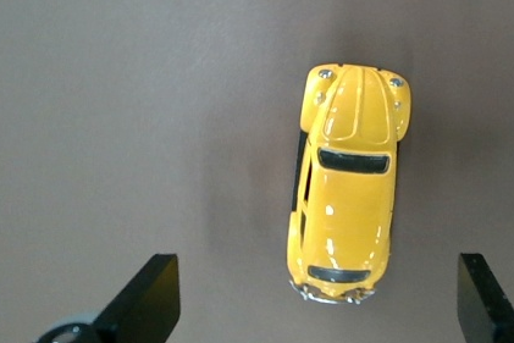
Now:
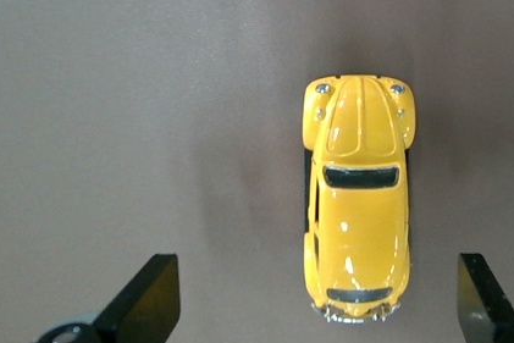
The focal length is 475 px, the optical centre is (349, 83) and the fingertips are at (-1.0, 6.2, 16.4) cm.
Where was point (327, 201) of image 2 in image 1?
[317, 182]
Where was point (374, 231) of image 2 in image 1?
[359, 215]
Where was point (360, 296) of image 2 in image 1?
[338, 275]
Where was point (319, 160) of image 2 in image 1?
[314, 142]
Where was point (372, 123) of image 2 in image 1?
[369, 112]
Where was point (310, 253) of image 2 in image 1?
[295, 231]
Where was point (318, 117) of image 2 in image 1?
[317, 101]
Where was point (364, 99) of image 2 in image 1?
[363, 88]
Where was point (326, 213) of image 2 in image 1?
[316, 193]
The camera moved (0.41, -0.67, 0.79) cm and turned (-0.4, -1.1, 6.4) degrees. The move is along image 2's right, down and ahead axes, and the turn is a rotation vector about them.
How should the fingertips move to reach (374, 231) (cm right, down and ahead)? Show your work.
In image 1: (359, 215)
Lens distortion: small
Without the rotation = (359, 215) rotated by (0.4, 1.1, -6.4) degrees = (383, 209)
Disparity in y = 209 − 231 = -22 px
Pixels from centre = 209 − 83 = 126 px
Depth = (focal length × move down − pixels from centre × move ahead) / disparity = (475 × (-0.67) − 126 × 0.79) / (-22) = (-318.25 − 99.54) / (-22) = -417.79 / (-22) = 19.0 cm
Right of the camera = (x − centre x) × depth / focal length = (374 − 349) × 19.0 / 475 = 1.0 cm
Down from the camera = (y − centre y) × depth / focal length = (231 − 83) × 19.0 / 475 = 5.9 cm
From the fingertips = (right, down, depth) − fingertips = (1.0, 5.9, 19.0) − (-1.0, 6.2, 16.4) = (2.0, -0.3, 2.6) cm
Between the fingers? no
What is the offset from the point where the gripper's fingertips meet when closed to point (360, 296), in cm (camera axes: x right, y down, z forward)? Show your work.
In image 1: (338, 275)
Lens distortion: small
Without the rotation = (338, 275) rotated by (0.4, 1.1, -6.4) degrees = (368, 271)
Disparity in y = 271 − 296 = -25 px
Pixels from centre = 271 − 83 = 188 px
Depth = (focal length × move down − pixels from centre × move ahead) / disparity = (475 × (-0.67) − 188 × 0.79) / (-25) = (-318.25 − 148.52) / (-25) = -466.77 / (-25) = 18.7 cm
Right of the camera = (x − centre x) × depth / focal length = (360 − 349) × 18.7 / 475 = 0.4 cm
Down from the camera = (y − centre y) × depth / focal length = (296 − 83) × 18.7 / 475 = 8.4 cm
From the fingertips = (right, down, depth) − fingertips = (0.4, 8.4, 18.7) − (-1.0, 6.2, 16.4) = (1.4, 2.2, 2.3) cm
Between the fingers? no
